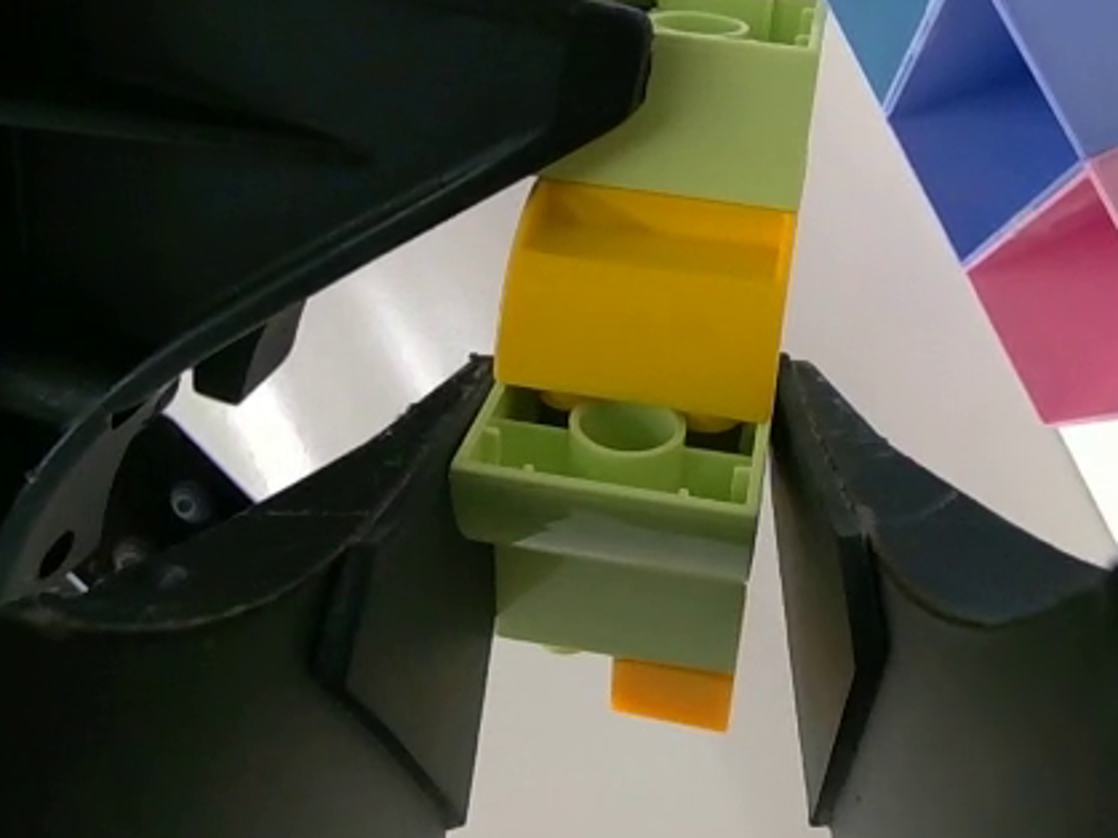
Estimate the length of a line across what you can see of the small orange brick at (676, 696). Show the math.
Real size: about 1.6 cm
Opposite edges: (611, 687), (733, 704)
Size in the image = sqrt((733 - 611)^2 + (704 - 687)^2) = 123 px
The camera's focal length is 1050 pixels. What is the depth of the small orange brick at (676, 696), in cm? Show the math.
Depth = focal length * real size / size in the image = 1050 * 1.6 / 123 = 13.7 cm
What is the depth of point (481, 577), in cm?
12.9
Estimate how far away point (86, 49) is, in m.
0.12
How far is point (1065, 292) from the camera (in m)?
0.43
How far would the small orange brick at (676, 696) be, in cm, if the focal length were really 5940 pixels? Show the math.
Depth = focal length * real size / size in the image = 5940 * 1.6 / 123 = 77.3 cm
